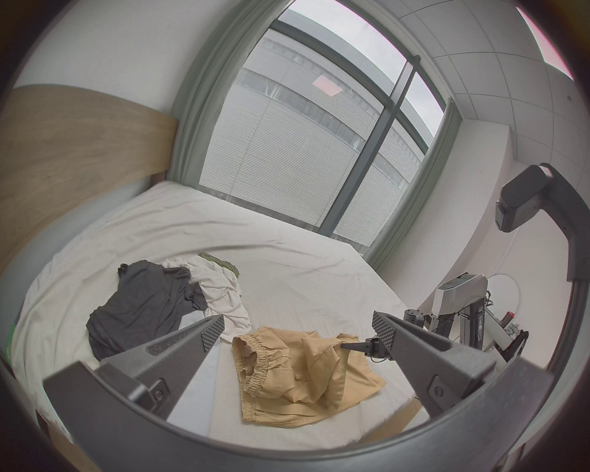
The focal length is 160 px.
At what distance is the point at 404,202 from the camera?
1.690 meters

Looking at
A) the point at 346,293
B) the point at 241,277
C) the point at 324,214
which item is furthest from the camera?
the point at 324,214

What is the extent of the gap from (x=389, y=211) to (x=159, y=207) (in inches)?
87.79

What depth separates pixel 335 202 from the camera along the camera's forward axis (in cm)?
168.7

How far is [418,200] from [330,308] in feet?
6.398

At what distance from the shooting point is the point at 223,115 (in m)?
1.015

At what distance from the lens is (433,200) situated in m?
1.665

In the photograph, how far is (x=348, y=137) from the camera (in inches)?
54.34

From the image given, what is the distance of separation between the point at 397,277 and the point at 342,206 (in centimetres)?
126.6

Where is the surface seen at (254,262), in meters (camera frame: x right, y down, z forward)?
(-0.188, 0.122, 0.719)

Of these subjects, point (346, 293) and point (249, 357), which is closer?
point (249, 357)

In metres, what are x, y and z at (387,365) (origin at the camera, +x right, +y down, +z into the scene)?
(0.377, 0.525, 0.475)

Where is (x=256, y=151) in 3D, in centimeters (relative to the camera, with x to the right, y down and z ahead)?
(-32.9, -71.6, 122.4)

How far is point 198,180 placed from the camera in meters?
1.113

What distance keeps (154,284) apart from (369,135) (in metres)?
1.999

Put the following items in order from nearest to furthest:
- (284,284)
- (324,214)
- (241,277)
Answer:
1. (241,277)
2. (284,284)
3. (324,214)

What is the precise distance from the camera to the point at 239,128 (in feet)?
3.613

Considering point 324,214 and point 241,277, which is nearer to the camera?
point 241,277

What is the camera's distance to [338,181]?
158.2 cm

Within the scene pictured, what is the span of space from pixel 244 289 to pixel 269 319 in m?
0.142

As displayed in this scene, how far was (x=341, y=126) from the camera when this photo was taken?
1312 mm

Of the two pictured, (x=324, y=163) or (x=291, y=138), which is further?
(x=324, y=163)

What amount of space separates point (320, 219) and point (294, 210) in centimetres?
33.2
